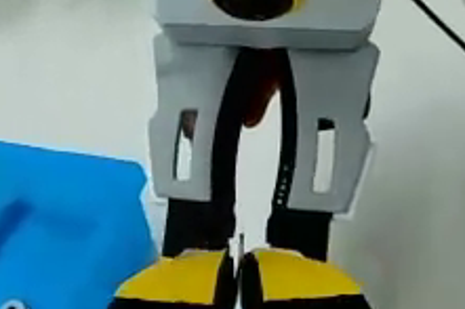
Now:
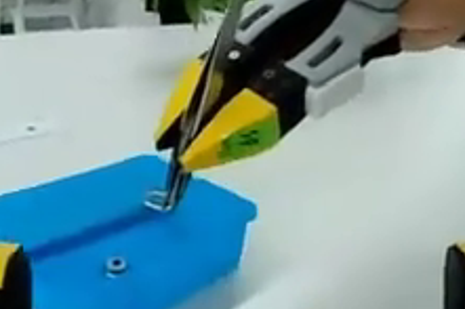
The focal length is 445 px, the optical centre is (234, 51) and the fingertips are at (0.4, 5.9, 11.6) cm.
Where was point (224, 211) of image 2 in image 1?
[107, 184]
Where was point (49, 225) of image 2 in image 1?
out of view
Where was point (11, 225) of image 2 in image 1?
out of view
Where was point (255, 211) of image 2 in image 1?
[142, 171]
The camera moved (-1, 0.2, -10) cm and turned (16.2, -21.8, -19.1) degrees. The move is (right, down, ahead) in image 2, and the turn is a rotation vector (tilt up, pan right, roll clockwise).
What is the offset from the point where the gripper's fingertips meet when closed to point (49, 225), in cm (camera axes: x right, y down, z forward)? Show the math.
Same point in image 1: out of view, so can't triangulate
Depth by eye ≈ 29.3 cm
Right of the camera ≈ -13.8 cm
Down from the camera ≈ 13.0 cm
From the fingertips = (right, down, depth) − fingertips = (-13.8, 13.0, 29.3) − (0.4, 5.9, 11.6) = (-14.2, 7.1, 17.7) cm
Between the fingers? no
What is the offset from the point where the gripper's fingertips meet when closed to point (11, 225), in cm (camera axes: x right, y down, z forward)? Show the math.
Same point in image 1: out of view, so can't triangulate
Depth by eye ≈ 26.8 cm
Right of the camera ≈ -15.7 cm
Down from the camera ≈ 12.3 cm
From the fingertips = (right, down, depth) − fingertips = (-15.7, 12.3, 26.8) − (0.4, 5.9, 11.6) = (-16.1, 6.4, 15.2) cm
Between the fingers? no
